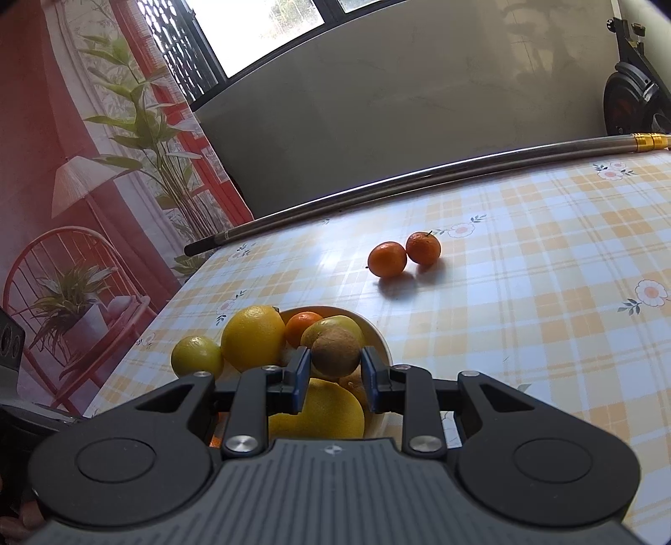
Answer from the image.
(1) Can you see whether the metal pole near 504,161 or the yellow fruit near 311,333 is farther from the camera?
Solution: The metal pole.
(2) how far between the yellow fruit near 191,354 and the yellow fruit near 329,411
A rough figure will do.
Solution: 144 millimeters.
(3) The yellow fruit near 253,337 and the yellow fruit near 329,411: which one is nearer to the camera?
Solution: The yellow fruit near 329,411.
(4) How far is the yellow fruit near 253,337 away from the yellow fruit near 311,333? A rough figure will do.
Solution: 62 millimeters.
